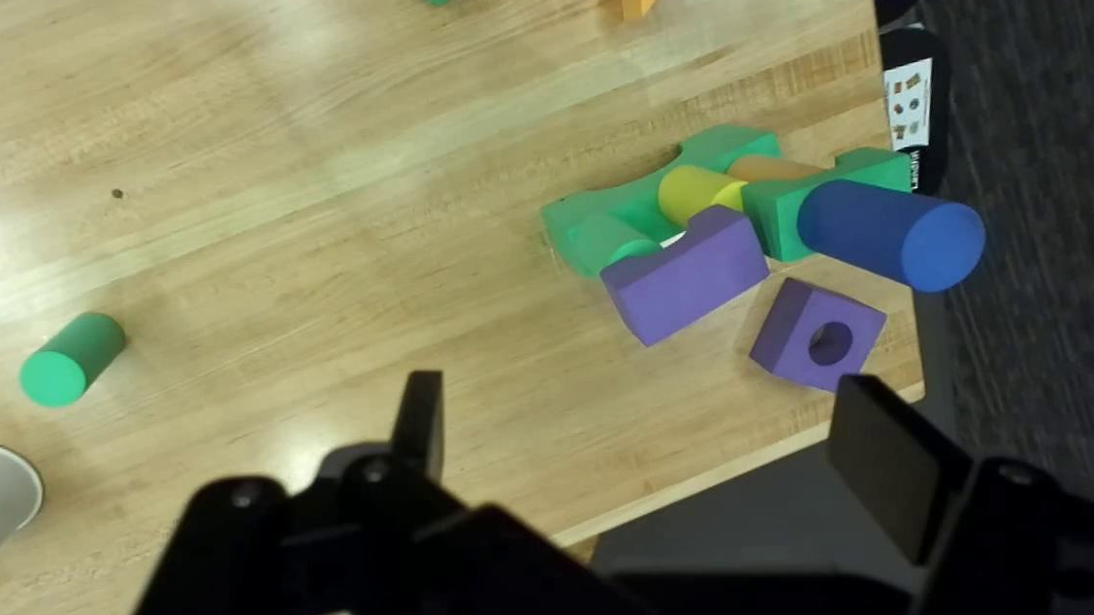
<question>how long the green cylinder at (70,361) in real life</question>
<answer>approximately 0.077 meters</answer>
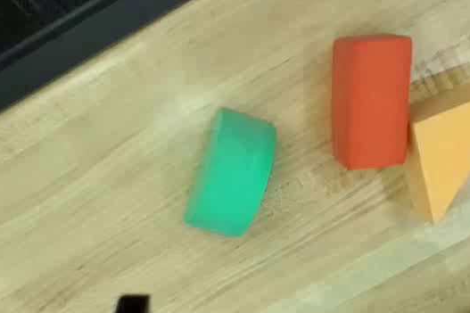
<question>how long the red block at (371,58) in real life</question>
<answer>approximately 0.076 meters</answer>
